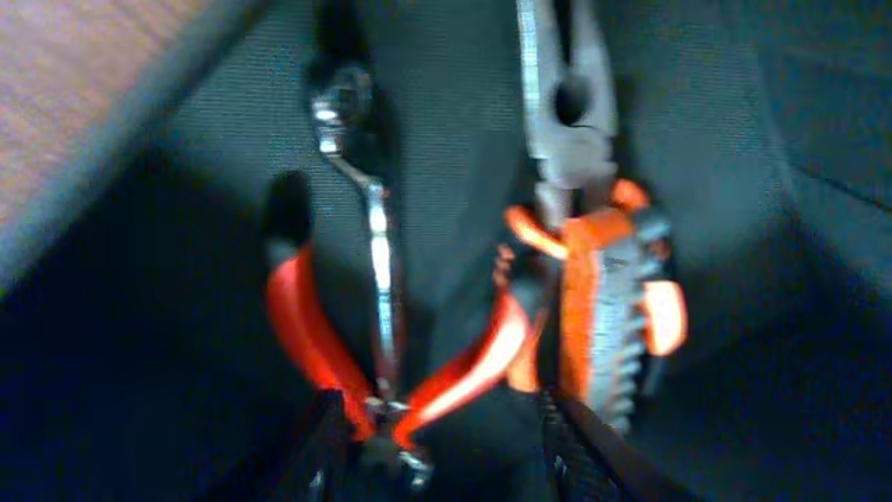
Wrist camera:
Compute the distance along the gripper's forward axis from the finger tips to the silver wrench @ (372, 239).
roughly 0.042 metres
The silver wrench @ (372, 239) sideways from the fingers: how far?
0.020 metres to the left
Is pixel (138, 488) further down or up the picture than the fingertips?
down
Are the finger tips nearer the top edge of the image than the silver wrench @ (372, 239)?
no
